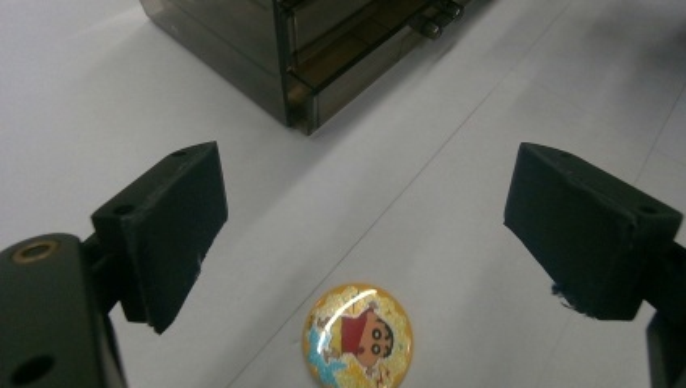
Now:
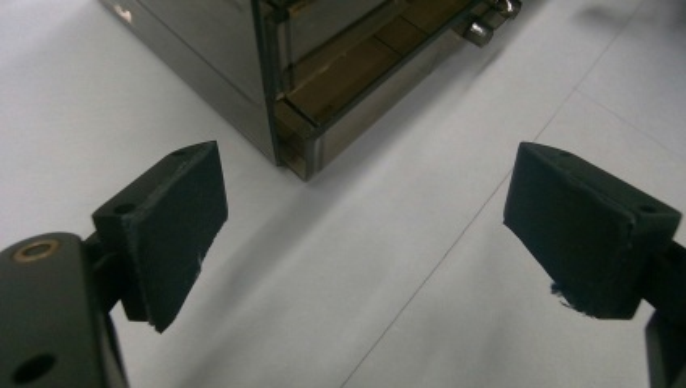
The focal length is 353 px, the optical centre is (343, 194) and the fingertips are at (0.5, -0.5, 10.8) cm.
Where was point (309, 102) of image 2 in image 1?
[308, 75]
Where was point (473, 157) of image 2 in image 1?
[431, 118]
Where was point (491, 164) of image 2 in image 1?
[445, 122]
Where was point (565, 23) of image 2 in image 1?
[503, 23]
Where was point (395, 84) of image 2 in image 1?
[369, 66]
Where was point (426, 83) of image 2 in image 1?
[395, 69]
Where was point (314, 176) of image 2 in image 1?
[315, 131]
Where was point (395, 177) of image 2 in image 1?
[374, 132]
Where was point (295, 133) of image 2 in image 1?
[300, 105]
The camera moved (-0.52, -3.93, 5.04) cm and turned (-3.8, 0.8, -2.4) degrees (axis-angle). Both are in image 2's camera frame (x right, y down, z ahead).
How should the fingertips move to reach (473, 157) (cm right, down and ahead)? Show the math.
Same point in image 1: (431, 118)
Lens distortion: small
Corrected for the turn = (431, 118) rotated by (3.8, -0.8, 2.4) degrees = (431, 97)
Shift in y = 97 - 157 = -60 px
Pixels from centre = 97 - 194 = -97 px
Depth = (focal length · move down - pixels from centre · move ahead) / shift = (353 · (-3.93) - (-97) · 5.04) / (-60) = (-1387.29 - (-488.88)) / (-60) = -898.41 / (-60) = 15.0 cm
Right of the camera = (x - centre x) · depth / focal length = (473 - 343) · 15.0 / 353 = 5.5 cm
Down from the camera = (y - centre y) · depth / focal length = (157 - 194) · 15.0 / 353 = -1.6 cm
From the fingertips = (right, down, depth) - fingertips = (5.5, -1.6, 15.0) - (0.5, -0.5, 10.8) = (5.0, -1.1, 4.2) cm
Between the fingers? no
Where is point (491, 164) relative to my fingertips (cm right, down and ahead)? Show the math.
Same point in image 1: (445, 122)
Lens distortion: small
Corrected for the turn = (445, 122) rotated by (3.8, -0.8, 2.4) degrees = (445, 102)
Shift in y = 102 - 164 = -62 px
Pixels from centre = 102 - 194 = -92 px
Depth = (focal length · move down - pixels from centre · move ahead) / shift = (353 · (-3.93) - (-92) · 5.04) / (-62) = (-1387.29 - (-463.68)) / (-62) = -923.61 / (-62) = 14.9 cm
Right of the camera = (x - centre x) · depth / focal length = (491 - 343) · 14.9 / 353 = 6.2 cm
Down from the camera = (y - centre y) · depth / focal length = (164 - 194) · 14.9 / 353 = -1.3 cm
From the fingertips = (right, down, depth) - fingertips = (6.2, -1.3, 14.9) - (0.5, -0.5, 10.8) = (5.7, -0.8, 4.1) cm
Between the fingers? no
